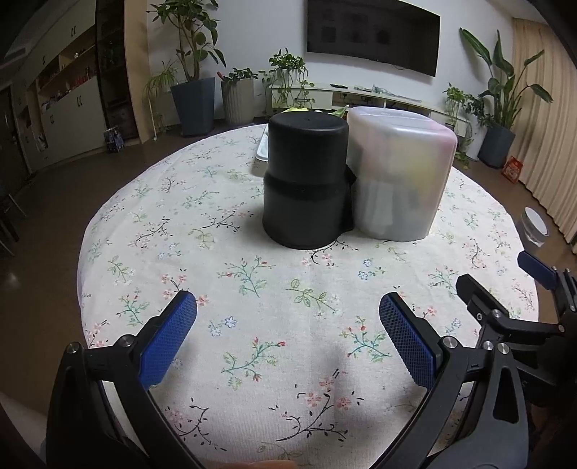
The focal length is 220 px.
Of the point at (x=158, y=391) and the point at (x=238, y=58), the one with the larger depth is the point at (x=238, y=58).
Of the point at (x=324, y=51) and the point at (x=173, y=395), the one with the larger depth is the point at (x=324, y=51).
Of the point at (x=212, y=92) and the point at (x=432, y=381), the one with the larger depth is the point at (x=212, y=92).
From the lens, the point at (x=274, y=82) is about 5.2 ft away.
